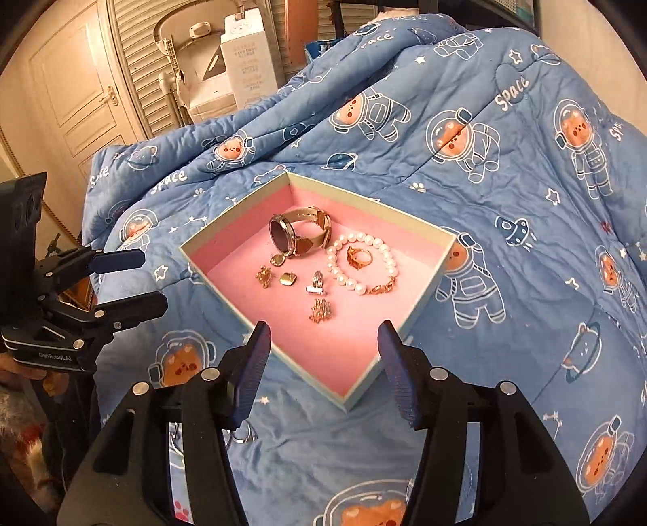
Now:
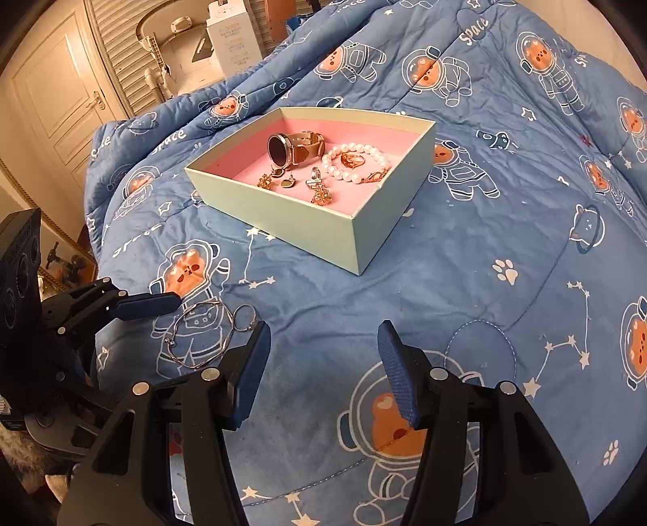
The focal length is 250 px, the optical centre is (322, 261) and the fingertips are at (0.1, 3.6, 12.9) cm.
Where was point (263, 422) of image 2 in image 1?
[256, 514]
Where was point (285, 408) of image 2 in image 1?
[274, 507]
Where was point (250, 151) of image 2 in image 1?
[251, 224]
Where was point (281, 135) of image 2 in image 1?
[283, 220]
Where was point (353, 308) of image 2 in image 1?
[337, 440]
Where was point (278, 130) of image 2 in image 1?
[282, 207]
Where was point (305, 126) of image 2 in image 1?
[312, 201]
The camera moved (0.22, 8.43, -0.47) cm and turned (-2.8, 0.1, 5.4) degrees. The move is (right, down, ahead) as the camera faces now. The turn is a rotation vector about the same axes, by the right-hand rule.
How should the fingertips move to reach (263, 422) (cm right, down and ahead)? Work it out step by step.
Same point in image 1: (256, 514)
Lens distortion: too large to triangulate
Depth ≈ 11.1 cm
Right of the camera ≈ -3.2 cm
Down from the camera ≈ 8.7 cm
From the fingertips = (right, down, depth) − fingertips = (-3.2, 8.7, 11.1) − (0.1, 3.6, 12.9) = (-3.3, 5.1, -1.8) cm
If I closed now, would that point be between the fingertips? no
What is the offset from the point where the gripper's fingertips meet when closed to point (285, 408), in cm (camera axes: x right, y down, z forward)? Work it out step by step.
Same point in image 1: (274, 507)
Lens distortion: too large to triangulate
Depth ≈ 11.5 cm
Right of the camera ≈ -2.0 cm
Down from the camera ≈ 7.9 cm
From the fingertips = (right, down, depth) − fingertips = (-2.0, 7.9, 11.5) − (0.1, 3.6, 12.9) = (-2.1, 4.3, -1.4) cm
If I closed now, would that point be between the fingertips? no
